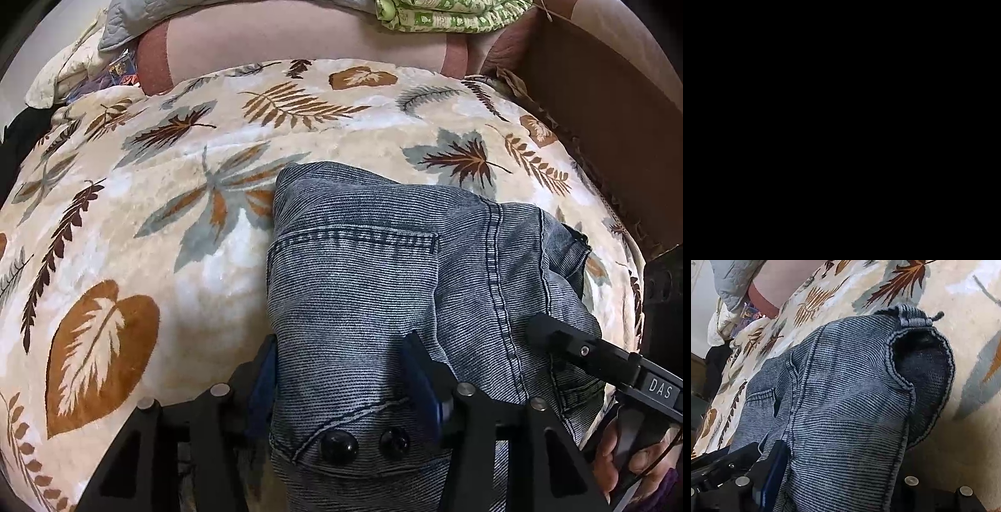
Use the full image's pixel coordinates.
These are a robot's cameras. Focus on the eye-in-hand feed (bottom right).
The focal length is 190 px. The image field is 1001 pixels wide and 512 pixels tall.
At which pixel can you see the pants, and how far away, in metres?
(846, 398), 0.102 metres

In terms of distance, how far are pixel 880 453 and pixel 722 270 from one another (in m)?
0.82

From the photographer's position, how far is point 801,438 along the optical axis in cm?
10.1

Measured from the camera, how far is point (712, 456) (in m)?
0.19

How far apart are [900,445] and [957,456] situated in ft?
0.13

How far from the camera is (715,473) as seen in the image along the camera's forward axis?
113 millimetres

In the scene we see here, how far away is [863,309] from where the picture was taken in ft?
0.78

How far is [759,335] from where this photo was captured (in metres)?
0.66

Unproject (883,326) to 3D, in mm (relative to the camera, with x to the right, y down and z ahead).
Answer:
(20, -32, 99)

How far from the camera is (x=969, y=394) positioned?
10.0 centimetres

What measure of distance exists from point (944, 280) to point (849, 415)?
16.7cm

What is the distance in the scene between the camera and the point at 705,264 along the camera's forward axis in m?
0.68

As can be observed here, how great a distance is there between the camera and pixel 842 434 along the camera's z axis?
0.09 m

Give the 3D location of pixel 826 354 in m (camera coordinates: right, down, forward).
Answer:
(-0.012, -0.020, 0.118)

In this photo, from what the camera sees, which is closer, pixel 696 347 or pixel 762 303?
pixel 762 303

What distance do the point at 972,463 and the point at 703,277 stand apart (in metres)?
1.27

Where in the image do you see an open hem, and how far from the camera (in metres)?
[924, 360], 0.092 metres

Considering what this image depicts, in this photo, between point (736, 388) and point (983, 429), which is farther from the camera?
point (736, 388)

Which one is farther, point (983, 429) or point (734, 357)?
point (734, 357)
